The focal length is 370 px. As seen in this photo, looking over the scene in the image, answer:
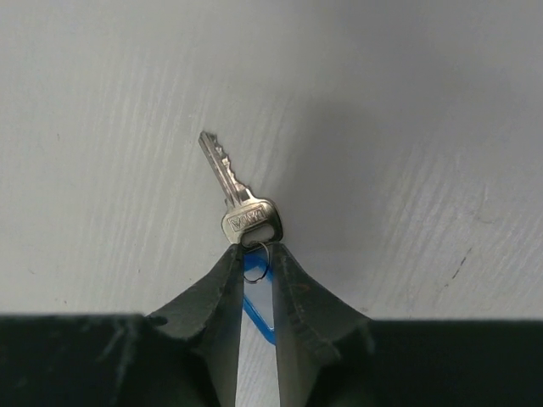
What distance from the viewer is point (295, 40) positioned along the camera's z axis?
13.3cm

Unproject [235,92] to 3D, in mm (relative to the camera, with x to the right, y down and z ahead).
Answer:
(-14, -43, 142)

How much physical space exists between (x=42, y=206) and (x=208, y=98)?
102 millimetres

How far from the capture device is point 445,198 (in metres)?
0.136

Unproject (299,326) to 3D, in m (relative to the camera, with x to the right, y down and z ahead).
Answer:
(0.005, 0.023, 0.069)

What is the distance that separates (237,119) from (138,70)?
46mm

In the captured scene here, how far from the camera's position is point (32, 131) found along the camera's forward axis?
0.541 feet

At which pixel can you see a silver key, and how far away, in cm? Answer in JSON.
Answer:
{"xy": [238, 195], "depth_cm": 15.2}

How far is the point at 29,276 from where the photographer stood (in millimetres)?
189

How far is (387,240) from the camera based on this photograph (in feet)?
0.475

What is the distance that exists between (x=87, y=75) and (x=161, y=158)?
4.7 centimetres

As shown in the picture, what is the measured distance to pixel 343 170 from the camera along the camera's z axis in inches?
5.56

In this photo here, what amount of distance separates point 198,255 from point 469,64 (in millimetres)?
128

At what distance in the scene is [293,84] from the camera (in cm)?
13.7

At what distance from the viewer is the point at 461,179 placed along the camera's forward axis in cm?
13.3

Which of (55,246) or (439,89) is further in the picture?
(55,246)

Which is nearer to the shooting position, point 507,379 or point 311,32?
point 507,379

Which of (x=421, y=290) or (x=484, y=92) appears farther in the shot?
(x=421, y=290)
